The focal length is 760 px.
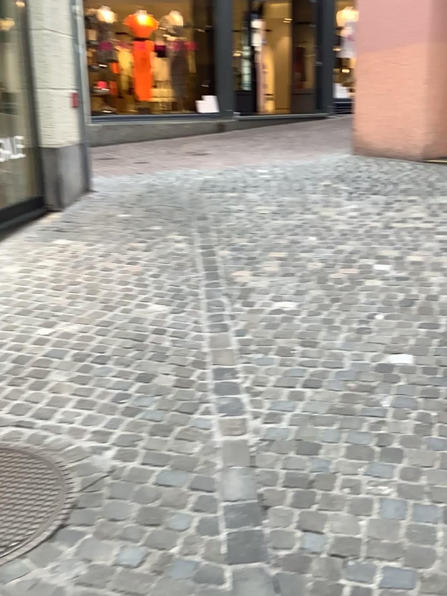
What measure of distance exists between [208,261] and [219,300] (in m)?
0.73

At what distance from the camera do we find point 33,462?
2.71m

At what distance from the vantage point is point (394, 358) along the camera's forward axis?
3388 millimetres

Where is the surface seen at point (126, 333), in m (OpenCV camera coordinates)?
(-0.48, 0.17, 3.78)

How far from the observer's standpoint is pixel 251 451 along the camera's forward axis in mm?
2733

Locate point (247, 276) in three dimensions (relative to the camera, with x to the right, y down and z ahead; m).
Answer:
(0.15, -0.13, 4.60)

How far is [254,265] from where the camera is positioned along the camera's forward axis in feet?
15.7

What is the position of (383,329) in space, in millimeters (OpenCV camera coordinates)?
(787, 155, 3707)

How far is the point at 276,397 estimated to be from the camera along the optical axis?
3118mm

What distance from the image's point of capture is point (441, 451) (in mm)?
2641

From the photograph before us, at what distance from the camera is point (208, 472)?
8.58 feet

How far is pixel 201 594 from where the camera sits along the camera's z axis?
206cm

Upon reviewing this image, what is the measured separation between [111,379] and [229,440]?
723 millimetres

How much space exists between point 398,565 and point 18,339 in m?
2.23

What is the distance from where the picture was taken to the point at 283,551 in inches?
87.1

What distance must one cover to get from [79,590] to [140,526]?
0.32 m
